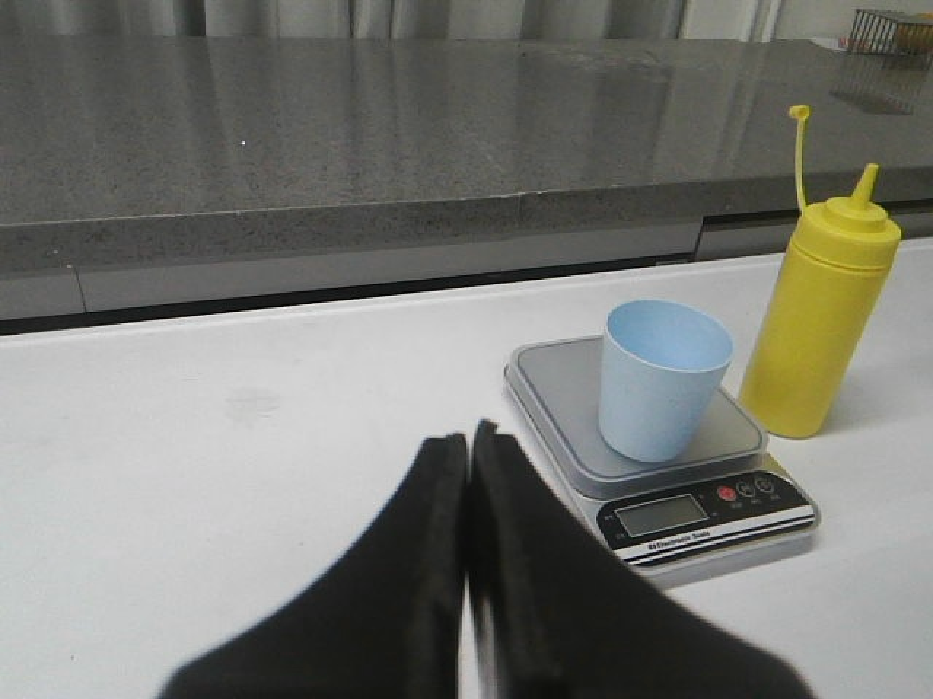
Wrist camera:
**Question:** Quick check: is the cup too wide for fingers that open to 1.3 inches?
**Answer:** Yes

**Question:** Relative to the scale at <553, 393>, how far left/right, up/down and forward/back is the cup at <661, 376>, using the camera's directions? [inches]
**Answer:** Right: 1.9 inches, up: 0.8 inches, back: 4.2 inches

